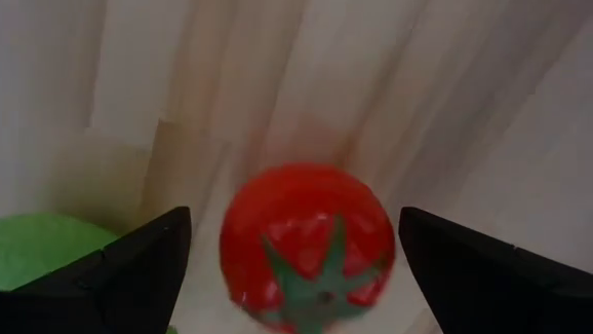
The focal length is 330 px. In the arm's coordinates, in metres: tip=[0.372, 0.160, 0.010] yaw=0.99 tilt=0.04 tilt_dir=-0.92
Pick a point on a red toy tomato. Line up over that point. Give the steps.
Red toy tomato: at (306, 247)
Spot straight below the gripper: (297, 225)
Offset right in the picture ~ 0.000 m
Offset up in the picture ~ 0.007 m, after correcting for the viewing angle (in raw pixels, the point is below the landing spot)
Picture right, in the arm's axes = (cos(yaw), sin(yaw)) = (cos(0.99), sin(0.99)) = (0.549, 0.836)
Picture up, in the arm's axes = (-sin(yaw), cos(yaw)) = (-0.836, 0.549)
Move = offset right * picture right + offset up * picture up = 0.000 * (0.549, 0.836) + 0.007 * (-0.836, 0.549) = (-0.006, 0.004) m
Target = tip + move = (0.372, 0.160) + (-0.006, 0.004) = (0.366, 0.164) m
Distance to move = sqrt((-0.006)**2 + 0.004**2) = 0.007 m
Lined up before moving (within 0.02 m)? 0.007 < 0.02, so yes
